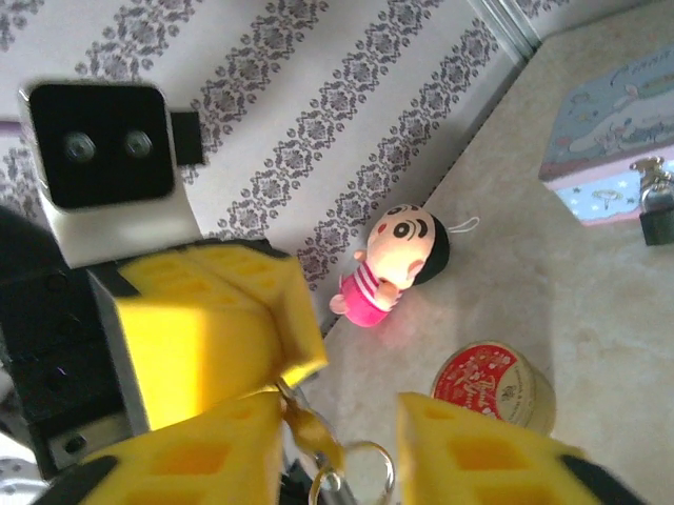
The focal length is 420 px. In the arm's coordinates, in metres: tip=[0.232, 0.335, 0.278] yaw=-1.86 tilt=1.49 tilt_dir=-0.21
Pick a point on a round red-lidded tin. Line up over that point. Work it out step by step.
Round red-lidded tin: pixel (488, 379)
Where the gripper would land: (340, 413)
Gap right in the picture ≈ -0.055 m (as if seen from straight overhead; perspective puts the point's pixel right of the landing spot)
Gap up in the picture ≈ 0.178 m
Picture right, in the arm's axes = (cos(yaw), sin(yaw)) = (cos(-1.86), sin(-1.86)) = (-0.285, -0.958)
Picture up, in the arm's axes = (-sin(yaw), cos(yaw)) = (0.958, -0.285)
Move = gap right × picture right + gap up × picture up = -0.055 × (-0.285, -0.958) + 0.178 × (0.958, -0.285) = (0.186, 0.002) m
Target = tip + move = (0.232, 0.335) + (0.186, 0.002) = (0.418, 0.337) m
Distance to move = √(0.186² + 0.002²) = 0.186 m
Lined up to begin with (within 0.02 m)? 0.186 ≥ 0.02, so no
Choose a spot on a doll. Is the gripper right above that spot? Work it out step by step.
Doll: pixel (405, 255)
Where the gripper would land: (340, 413)
Gap right in the picture ≈ -0.079 m (as if seen from straight overhead; perspective puts the point's pixel right of the landing spot)
Gap up in the picture ≈ 0.366 m
Picture right, in the arm's axes = (cos(yaw), sin(yaw)) = (cos(-1.86), sin(-1.86)) = (-0.285, -0.958)
Picture up, in the arm's axes = (-sin(yaw), cos(yaw)) = (0.958, -0.285)
Move = gap right × picture right + gap up × picture up = -0.079 × (-0.285, -0.958) + 0.366 × (0.958, -0.285) = (0.373, -0.029) m
Target = tip + move = (0.232, 0.335) + (0.373, -0.029) = (0.605, 0.306) m
Distance to move = √(0.373² + (-0.029)²) = 0.374 m
Lined up (within 0.02 m)? 0.374 ≥ 0.02, so no
